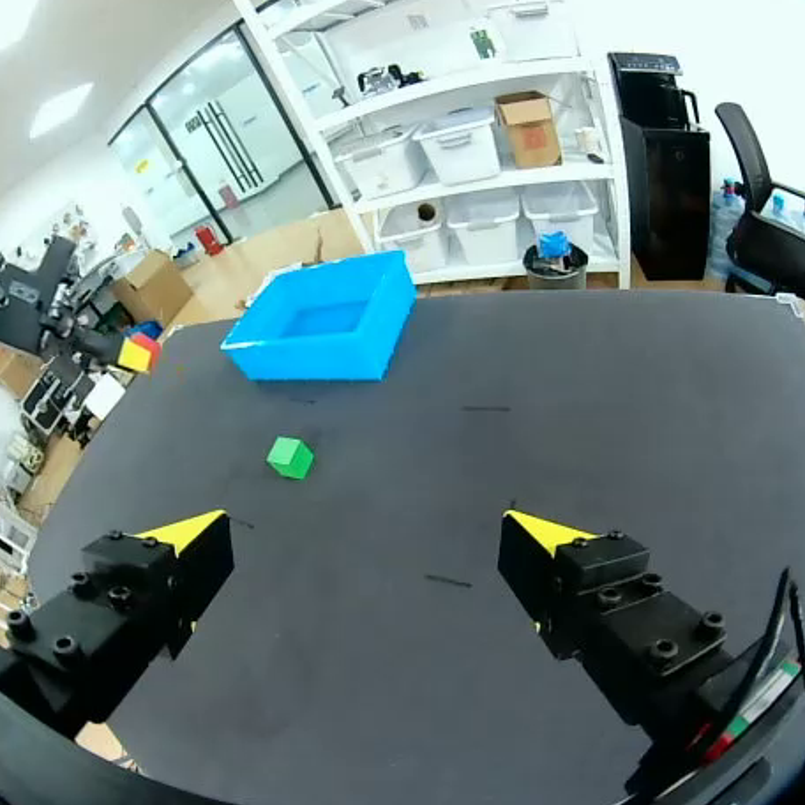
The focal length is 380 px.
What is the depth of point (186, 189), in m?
3.492
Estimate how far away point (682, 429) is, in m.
0.236
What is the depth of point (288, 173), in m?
3.260
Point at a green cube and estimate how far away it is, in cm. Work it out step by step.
Location: (290, 458)
Endpoints: (270, 447), (310, 467)
Size in the image = √((310 - 270)² + (467 - 447)²) = 45 px
True size ≈ 4.5 cm
Distance = focal length × true size / size in the image = 380 × 4.5 / 45 = 38.0 cm
